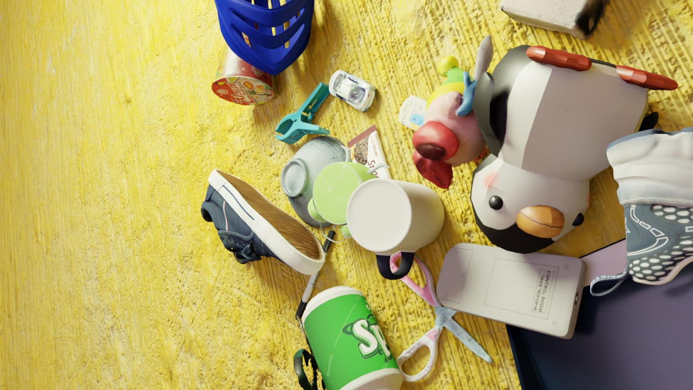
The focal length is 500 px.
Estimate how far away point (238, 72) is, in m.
0.764
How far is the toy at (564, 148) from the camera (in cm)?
46.2
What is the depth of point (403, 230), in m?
0.524
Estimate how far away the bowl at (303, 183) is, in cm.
71.4
